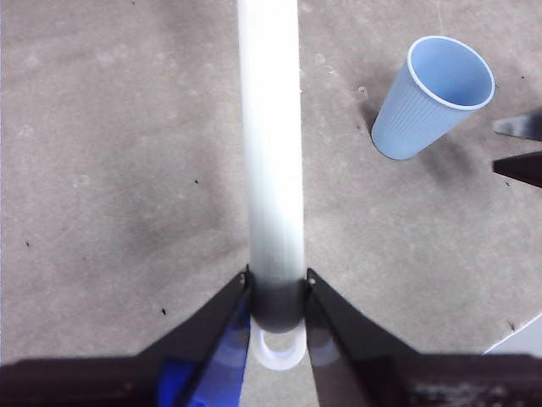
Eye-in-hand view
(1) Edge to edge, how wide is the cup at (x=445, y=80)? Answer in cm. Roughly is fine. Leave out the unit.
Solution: 7
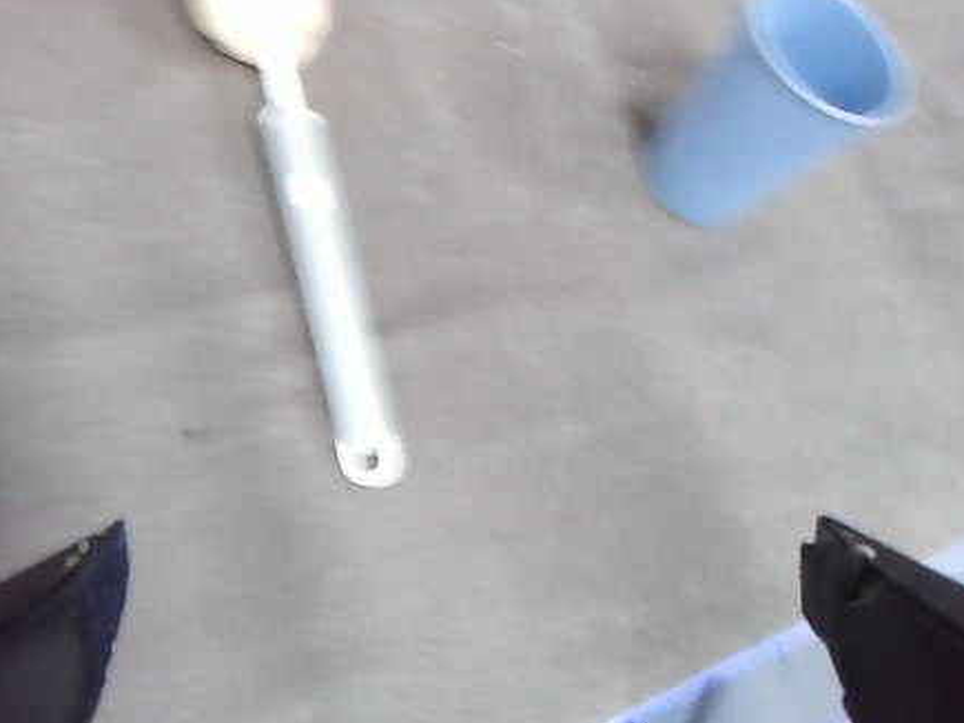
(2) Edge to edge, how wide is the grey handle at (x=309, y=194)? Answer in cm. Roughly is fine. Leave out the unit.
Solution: 3
